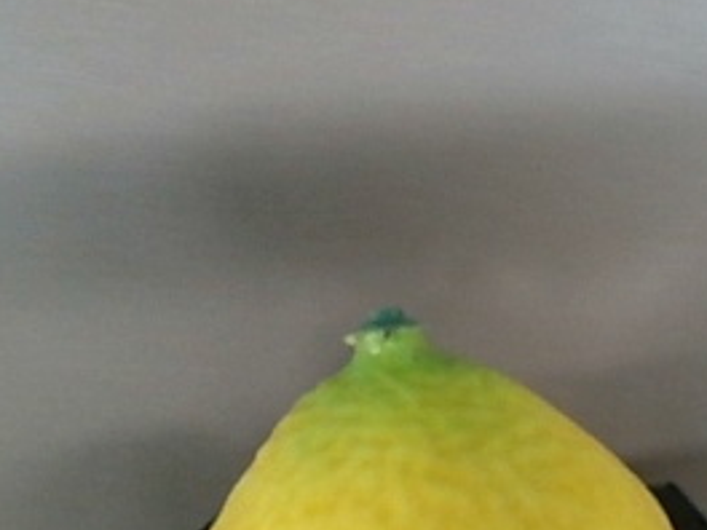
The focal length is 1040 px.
The spot at pixel (x=162, y=218) is less than 10 inches from camera, true? Return a boolean. Answer: True
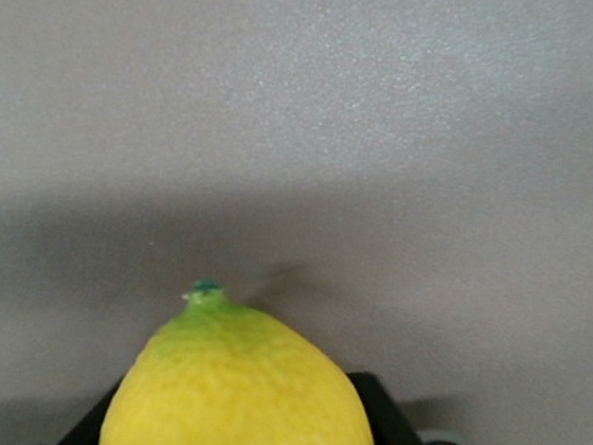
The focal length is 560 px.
The spot at pixel (x=182, y=388) is less than 3 inches from camera, true? Return a boolean. Answer: False
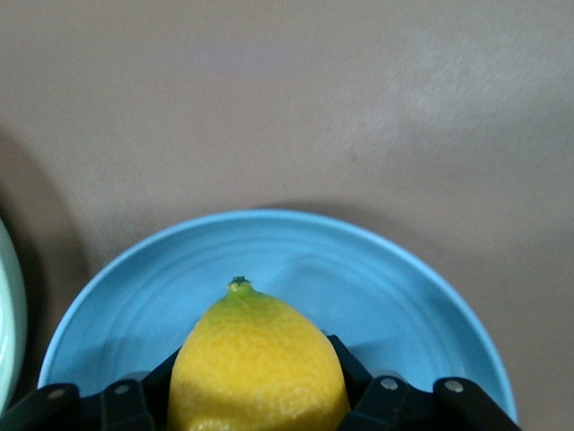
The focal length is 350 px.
The spot at pixel (x=519, y=198) is less than 4 inches from camera, true? Return a boolean. Answer: False
